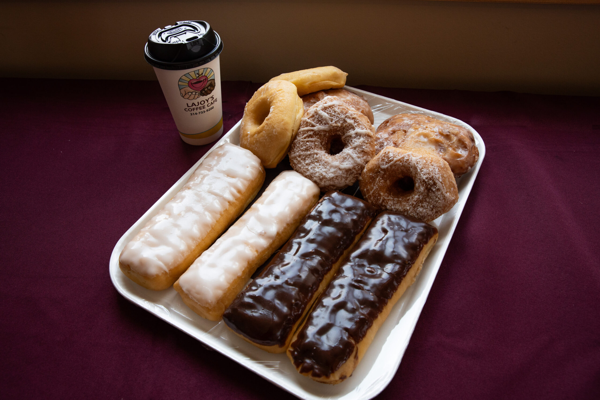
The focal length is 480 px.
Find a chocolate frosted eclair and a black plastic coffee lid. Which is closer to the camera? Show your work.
Chocolate frosted eclair: at (360, 297), depth ~ 44.5 cm
Black plastic coffee lid: at (183, 45), depth ~ 51.8 cm
Comparison: 44.5 < 51.8
Closer to the camera: chocolate frosted eclair
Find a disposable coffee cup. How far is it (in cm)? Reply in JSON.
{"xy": [189, 77], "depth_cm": 54.6}
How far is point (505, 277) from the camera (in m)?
0.521
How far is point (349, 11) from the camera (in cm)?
68.6
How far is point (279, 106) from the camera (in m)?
0.547
